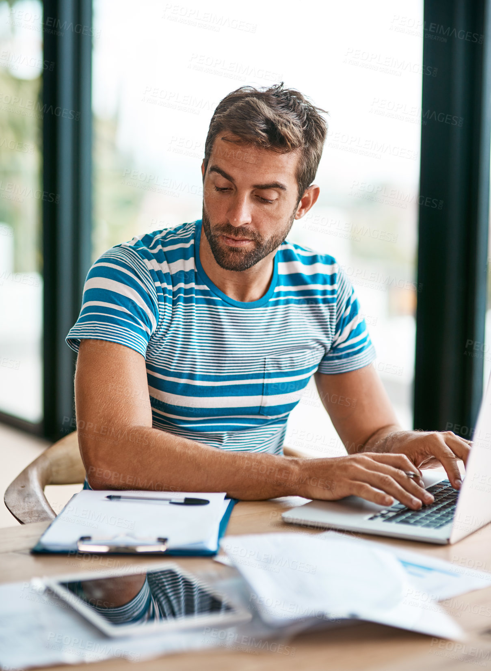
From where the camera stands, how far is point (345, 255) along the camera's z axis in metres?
2.40

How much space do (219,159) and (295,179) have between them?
0.62 feet

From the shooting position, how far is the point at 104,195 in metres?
3.47

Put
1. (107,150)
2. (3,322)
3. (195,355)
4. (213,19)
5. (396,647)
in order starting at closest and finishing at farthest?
(396,647) → (195,355) → (213,19) → (107,150) → (3,322)

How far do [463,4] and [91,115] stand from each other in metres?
2.19

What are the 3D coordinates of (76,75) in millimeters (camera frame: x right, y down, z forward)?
(-903, -1389, 3385)

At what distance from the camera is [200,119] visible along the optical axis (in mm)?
2916

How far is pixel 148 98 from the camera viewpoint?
3162 mm

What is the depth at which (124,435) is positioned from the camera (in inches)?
42.0

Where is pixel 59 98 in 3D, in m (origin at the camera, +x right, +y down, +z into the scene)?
(-0.99, -1.26, 3.37)

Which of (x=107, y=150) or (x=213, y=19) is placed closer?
(x=213, y=19)

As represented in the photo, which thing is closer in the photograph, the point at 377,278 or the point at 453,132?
the point at 453,132

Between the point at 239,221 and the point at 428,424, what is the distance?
0.98 meters

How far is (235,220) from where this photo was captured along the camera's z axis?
1.32 meters

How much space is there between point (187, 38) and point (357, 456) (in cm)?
252

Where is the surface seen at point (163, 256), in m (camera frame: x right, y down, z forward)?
(-0.18, -0.17, 1.38)

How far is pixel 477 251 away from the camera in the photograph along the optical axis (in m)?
1.81

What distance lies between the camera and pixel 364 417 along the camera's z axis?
1.50 metres

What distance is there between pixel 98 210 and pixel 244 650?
3.18m

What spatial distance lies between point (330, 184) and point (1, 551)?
6.20 feet

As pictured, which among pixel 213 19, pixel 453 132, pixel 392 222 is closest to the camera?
pixel 453 132

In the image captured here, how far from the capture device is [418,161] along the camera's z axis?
6.38 ft

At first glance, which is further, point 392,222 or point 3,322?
point 3,322
